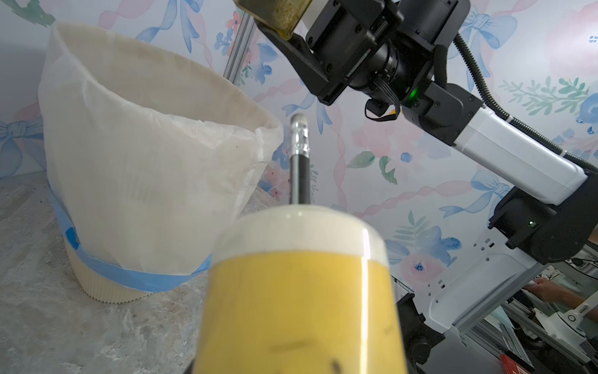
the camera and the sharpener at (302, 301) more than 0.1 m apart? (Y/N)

N

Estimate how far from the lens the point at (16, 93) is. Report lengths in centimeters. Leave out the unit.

39.4

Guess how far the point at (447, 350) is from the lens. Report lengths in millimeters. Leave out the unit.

645

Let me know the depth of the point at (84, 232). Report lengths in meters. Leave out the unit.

0.292

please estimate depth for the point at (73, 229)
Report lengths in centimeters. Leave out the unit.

31.5

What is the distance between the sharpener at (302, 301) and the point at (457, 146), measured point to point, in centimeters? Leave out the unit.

33.7

